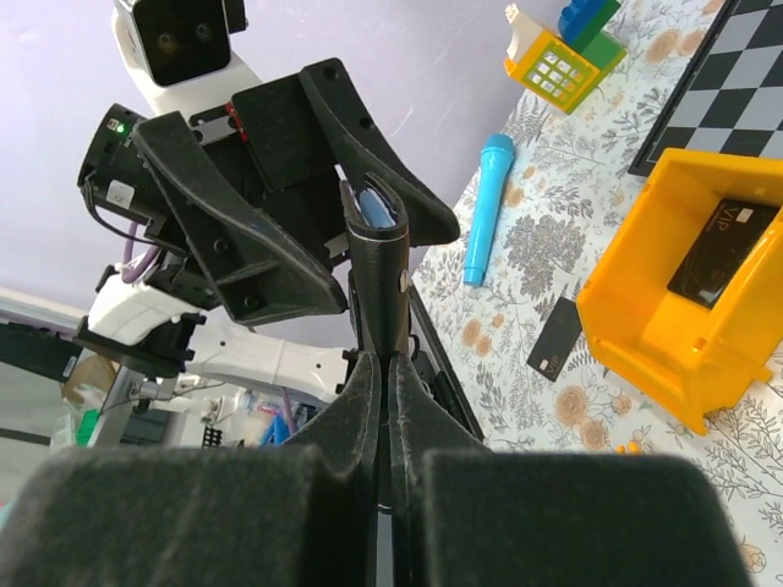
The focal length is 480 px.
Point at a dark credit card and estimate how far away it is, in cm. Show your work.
Location: (738, 223)
Edge pixels: (690, 299), (751, 203)
Span in the image = √((751 − 690)² + (299 − 203)²) = 114 px
Real span ≈ 8.6 cm
Distance = focal length × real span / span in the image = 480 × 8.6 / 114 = 36.2 cm
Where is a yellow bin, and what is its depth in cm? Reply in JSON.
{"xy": [691, 355], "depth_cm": 30.2}
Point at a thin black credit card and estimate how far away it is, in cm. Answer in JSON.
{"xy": [553, 347], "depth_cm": 51.9}
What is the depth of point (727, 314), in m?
0.292
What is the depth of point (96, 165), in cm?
26.5
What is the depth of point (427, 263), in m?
0.870
